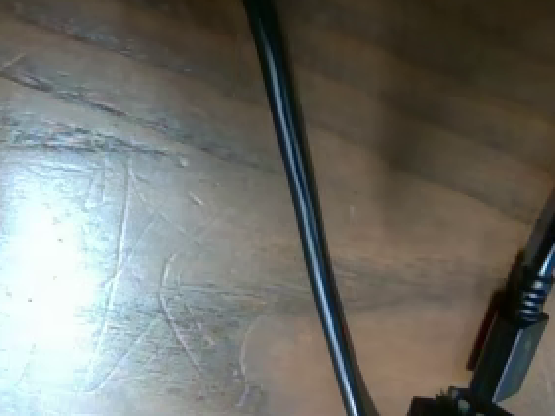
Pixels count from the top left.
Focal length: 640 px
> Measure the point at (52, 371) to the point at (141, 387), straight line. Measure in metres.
0.019 metres
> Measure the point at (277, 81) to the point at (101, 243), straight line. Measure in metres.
0.042 metres
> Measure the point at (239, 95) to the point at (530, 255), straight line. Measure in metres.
0.071 metres
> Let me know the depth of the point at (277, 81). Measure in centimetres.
10.6 centimetres
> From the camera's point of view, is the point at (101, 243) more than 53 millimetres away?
Yes
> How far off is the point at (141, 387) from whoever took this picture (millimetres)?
131 millimetres
